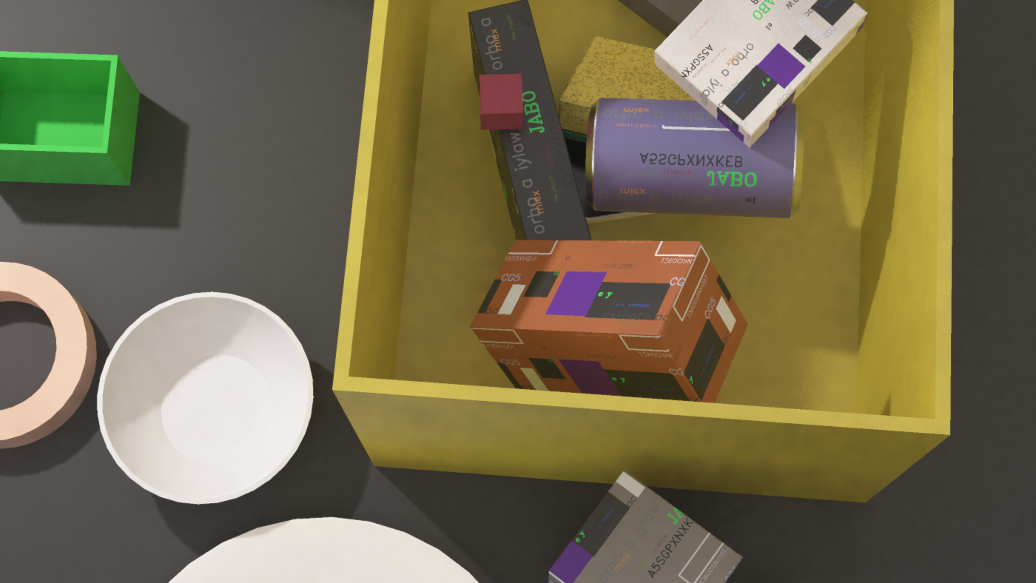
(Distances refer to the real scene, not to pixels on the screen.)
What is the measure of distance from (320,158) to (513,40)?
16.4cm

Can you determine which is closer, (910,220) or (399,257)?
(910,220)

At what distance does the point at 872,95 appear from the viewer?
1.063m

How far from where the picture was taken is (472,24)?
101.1cm

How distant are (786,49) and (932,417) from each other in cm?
22.5

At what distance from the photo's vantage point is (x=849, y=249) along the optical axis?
106.9 centimetres

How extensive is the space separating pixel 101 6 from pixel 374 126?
1.136 feet

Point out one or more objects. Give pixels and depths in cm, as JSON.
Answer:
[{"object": "cube", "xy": [501, 101], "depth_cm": 97.1}, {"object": "bowl", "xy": [205, 397], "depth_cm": 104.7}]

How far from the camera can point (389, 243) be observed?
0.969 metres

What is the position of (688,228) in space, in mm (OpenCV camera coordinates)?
(108, -40, 1074)

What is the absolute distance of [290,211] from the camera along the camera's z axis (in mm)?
1083

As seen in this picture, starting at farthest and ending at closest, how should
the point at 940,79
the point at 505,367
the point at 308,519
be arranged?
the point at 308,519, the point at 505,367, the point at 940,79

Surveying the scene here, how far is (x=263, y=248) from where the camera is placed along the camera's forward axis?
1.076m

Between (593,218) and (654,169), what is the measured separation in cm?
11.8

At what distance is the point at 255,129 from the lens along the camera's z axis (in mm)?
1098

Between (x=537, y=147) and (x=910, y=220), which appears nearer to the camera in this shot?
(x=910, y=220)

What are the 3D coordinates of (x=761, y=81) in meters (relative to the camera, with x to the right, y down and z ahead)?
(0.133, -0.115, 0.926)

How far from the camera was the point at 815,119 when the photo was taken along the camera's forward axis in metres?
1.092
